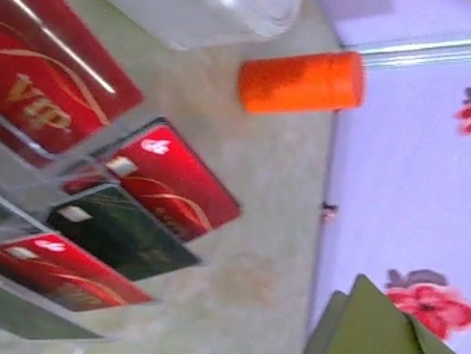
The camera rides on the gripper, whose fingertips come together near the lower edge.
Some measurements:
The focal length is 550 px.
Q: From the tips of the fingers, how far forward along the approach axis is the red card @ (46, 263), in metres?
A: 0.130 m
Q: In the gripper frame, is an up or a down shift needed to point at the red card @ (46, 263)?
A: down
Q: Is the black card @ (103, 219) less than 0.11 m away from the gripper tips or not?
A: no
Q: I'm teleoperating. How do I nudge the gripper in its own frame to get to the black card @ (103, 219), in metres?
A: left by 0.040 m; down by 0.068 m; forward by 0.138 m
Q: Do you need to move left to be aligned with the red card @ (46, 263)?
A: yes
